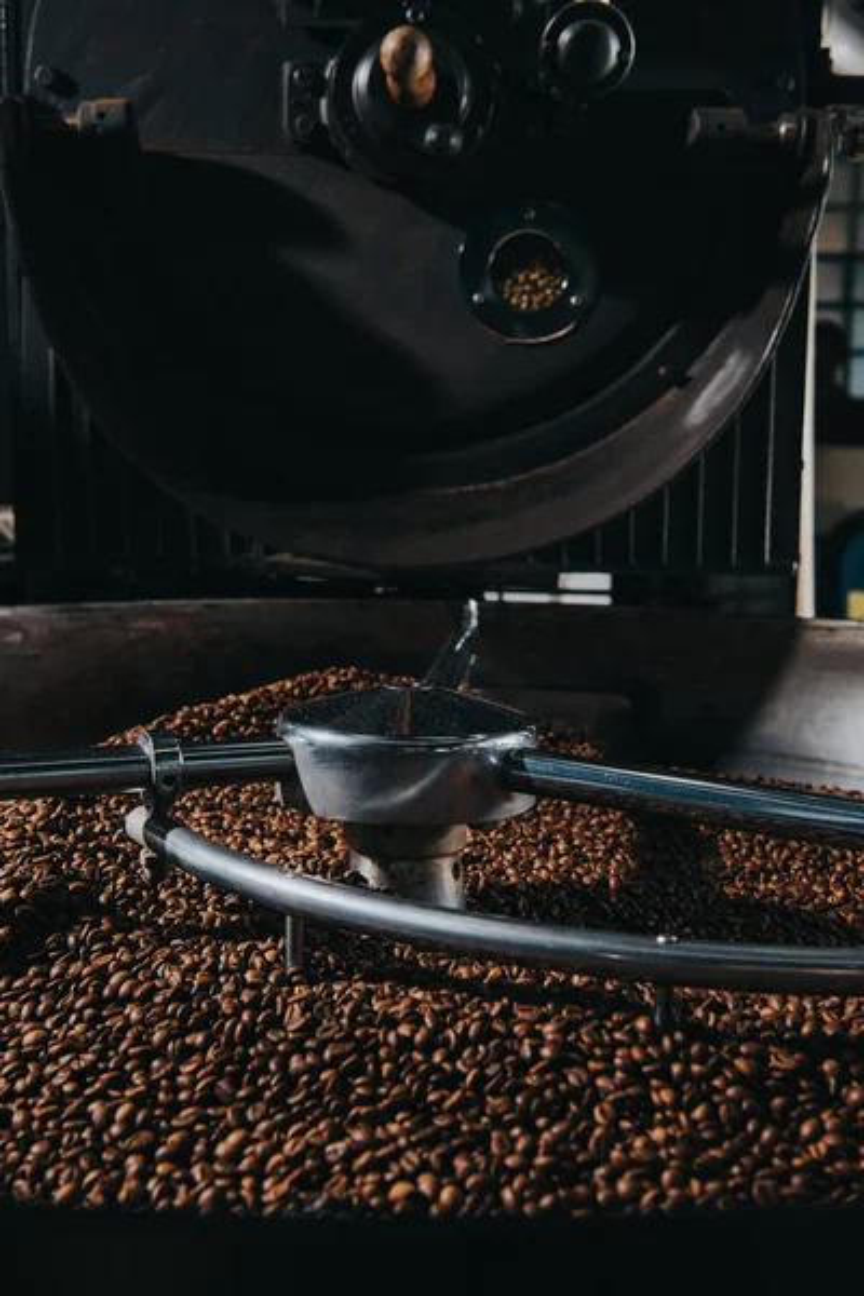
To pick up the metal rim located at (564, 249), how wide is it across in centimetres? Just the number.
10.2
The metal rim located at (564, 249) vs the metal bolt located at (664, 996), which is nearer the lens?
metal bolt
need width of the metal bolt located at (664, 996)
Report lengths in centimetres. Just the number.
0.8
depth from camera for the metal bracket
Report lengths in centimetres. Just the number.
104.9
